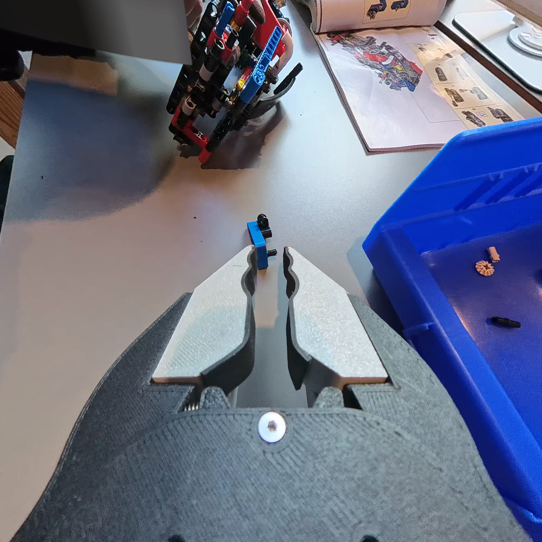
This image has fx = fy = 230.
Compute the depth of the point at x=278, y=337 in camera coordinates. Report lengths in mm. That's 158 millimeters.
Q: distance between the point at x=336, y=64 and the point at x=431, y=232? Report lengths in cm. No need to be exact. My estimate is 28 centimeters.
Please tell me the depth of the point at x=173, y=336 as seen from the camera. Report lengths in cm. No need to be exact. It's about 8 centimeters away.
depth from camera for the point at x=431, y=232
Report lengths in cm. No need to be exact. Close to 16 centimeters.
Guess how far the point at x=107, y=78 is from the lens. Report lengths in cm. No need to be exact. Estimated at 27 centimeters.
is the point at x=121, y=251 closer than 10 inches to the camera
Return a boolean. True
